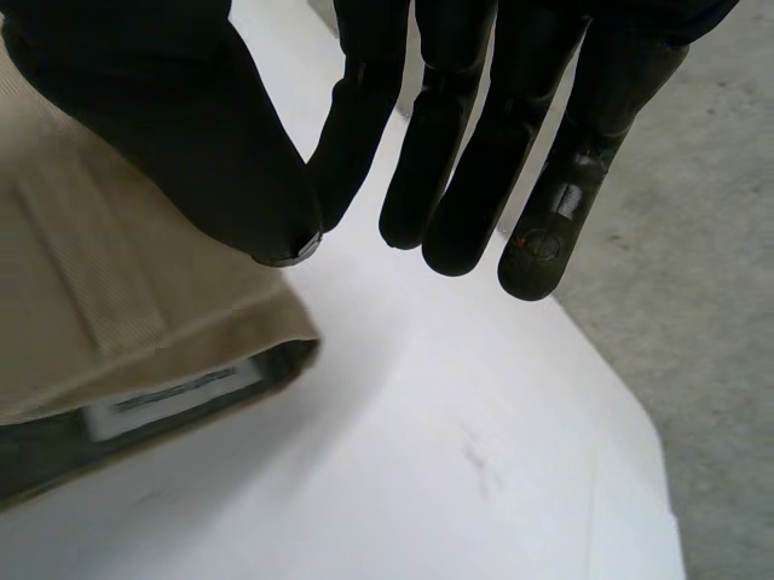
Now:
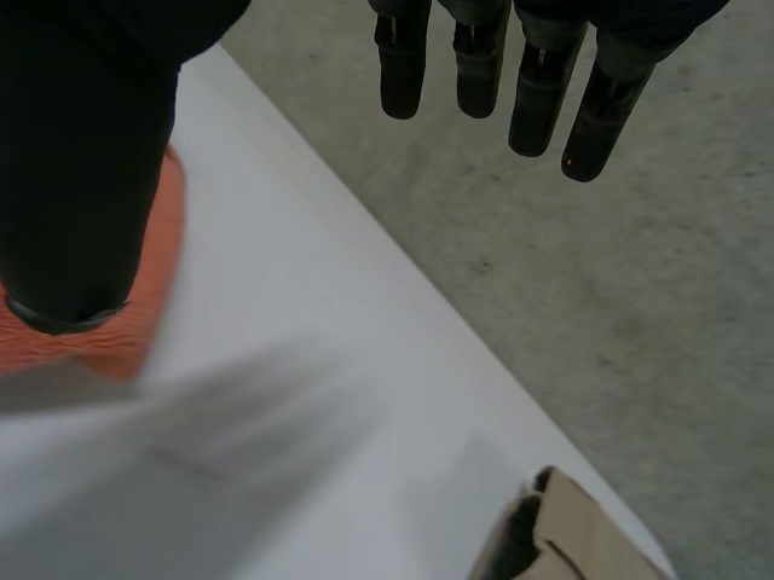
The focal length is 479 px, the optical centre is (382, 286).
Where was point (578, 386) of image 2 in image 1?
[584, 262]
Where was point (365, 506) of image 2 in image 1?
[352, 361]
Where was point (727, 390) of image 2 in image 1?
[740, 266]
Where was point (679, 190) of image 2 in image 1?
[724, 36]
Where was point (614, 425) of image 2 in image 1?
[617, 302]
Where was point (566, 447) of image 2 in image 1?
[566, 323]
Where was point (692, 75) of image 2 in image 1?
out of view
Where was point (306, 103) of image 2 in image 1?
out of view
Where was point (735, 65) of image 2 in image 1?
out of view
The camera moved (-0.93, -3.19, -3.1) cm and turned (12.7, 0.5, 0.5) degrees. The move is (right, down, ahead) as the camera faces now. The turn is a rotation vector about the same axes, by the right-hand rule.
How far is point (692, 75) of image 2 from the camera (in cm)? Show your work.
Match in image 1: out of view, so can't triangulate
Estimated depth ≈ 54.5 cm
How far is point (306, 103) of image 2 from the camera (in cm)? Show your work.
Match in image 1: out of view, so can't triangulate
Estimated depth ≈ 75.6 cm
